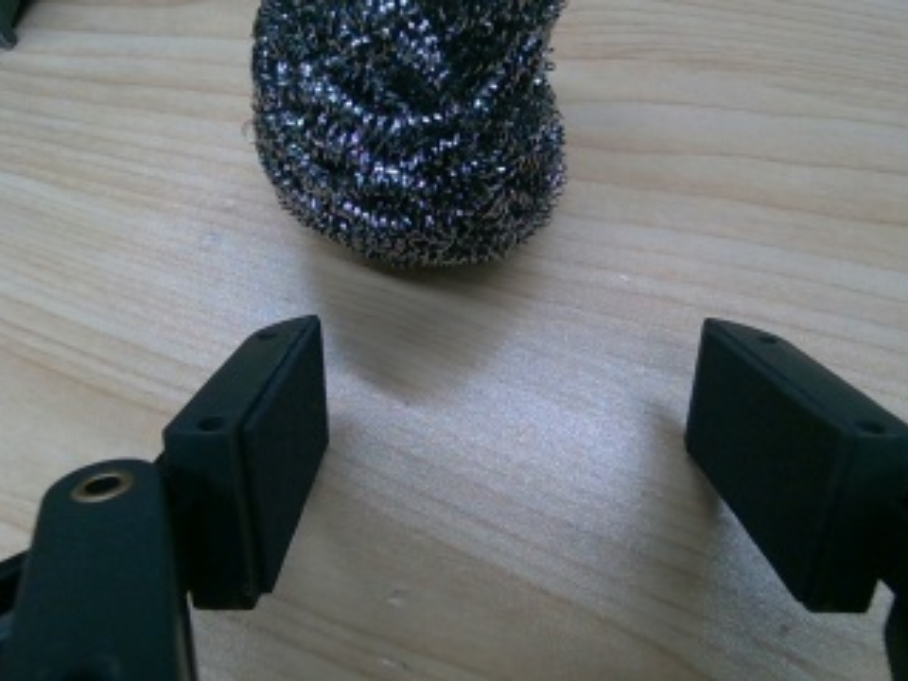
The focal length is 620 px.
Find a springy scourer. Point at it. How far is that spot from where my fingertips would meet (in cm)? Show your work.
Where the fingertips would meet: pixel (507, 376), depth: about 11.2 cm
Springy scourer: pixel (412, 134), depth: about 8.9 cm
Forward = object depth - fingertip depth = 8.9 - 11.2 = -2.3 cm
Right of the fingertips: about -1.5 cm
Down from the fingertips: about -3.6 cm
Total distance = sqrt(forward^2 + right^2 + down^2) = sqrt((-2.3)^2 + (-1.5)^2 + (-3.6)^2) = 4.5 cm
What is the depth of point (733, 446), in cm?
8.3
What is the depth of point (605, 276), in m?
0.12
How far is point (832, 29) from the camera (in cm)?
16.2
